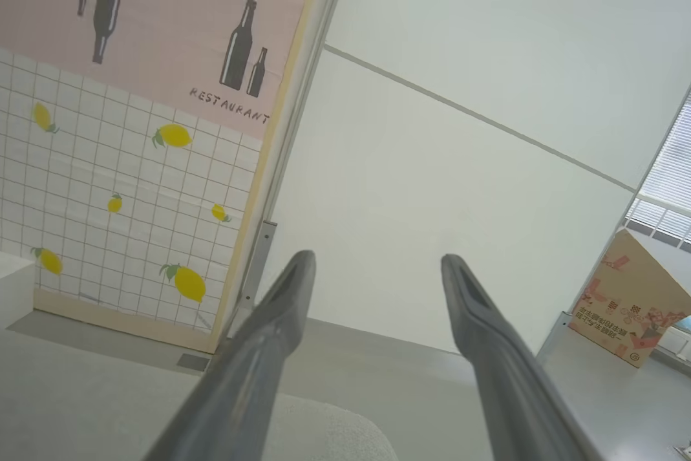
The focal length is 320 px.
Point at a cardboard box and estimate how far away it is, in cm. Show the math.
Location: (631, 304)
Edges: (588, 339), (663, 266)
Apparent span = √((663 − 588)² + (339 − 266)²) = 105 px
Real span ≈ 62.8 cm
Depth = focal length × real span ÷ apparent span = 320 × 62.8 ÷ 105 = 191.4 cm
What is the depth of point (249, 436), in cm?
6.0
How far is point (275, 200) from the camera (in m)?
0.966
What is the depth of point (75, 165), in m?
0.719
